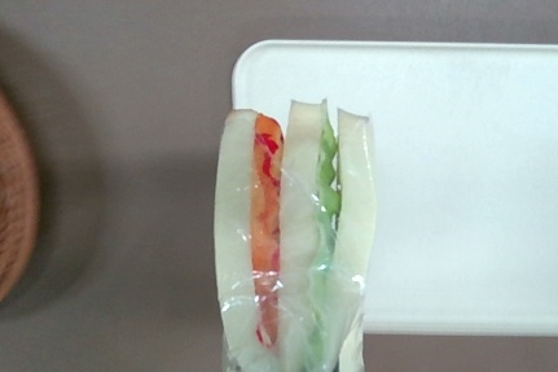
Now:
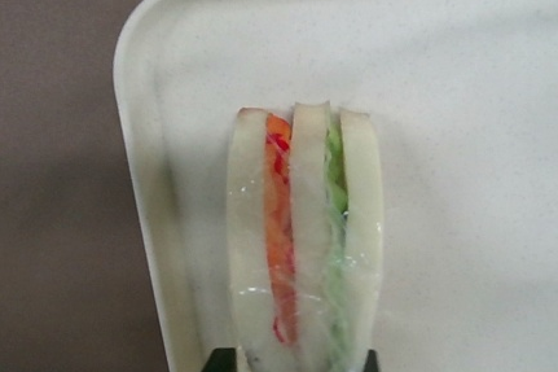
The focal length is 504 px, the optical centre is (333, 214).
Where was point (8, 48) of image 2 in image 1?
[188, 57]
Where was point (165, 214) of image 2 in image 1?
hidden
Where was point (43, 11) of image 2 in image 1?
[206, 43]
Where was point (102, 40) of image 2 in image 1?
[229, 58]
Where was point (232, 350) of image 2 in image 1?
on the gripper
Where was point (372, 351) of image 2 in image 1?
on the gripper
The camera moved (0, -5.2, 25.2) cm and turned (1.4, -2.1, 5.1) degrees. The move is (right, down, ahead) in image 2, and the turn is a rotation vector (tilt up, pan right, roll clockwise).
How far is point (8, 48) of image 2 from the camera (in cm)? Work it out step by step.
Same point in image 1: (188, 57)
Lens distortion: small
With the camera's turn undone = (188, 57) rotated by (-1.4, 2.1, -5.1) degrees = (196, 84)
Parallax in x = 196 - 8 = 188 px
Pixels from centre = 196 - 333 = -137 px
Depth = (focal length * move right - pixels from centre * move ahead) / parallax = (504 * 0 - (-137) * 25.2) / 188 = (0 - (-3452.4)) / 188 = 3452.4 / 188 = 18.4 cm
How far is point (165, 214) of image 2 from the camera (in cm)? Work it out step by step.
Same point in image 1: hidden, so can't triangulate
Depth ~ 19.6 cm
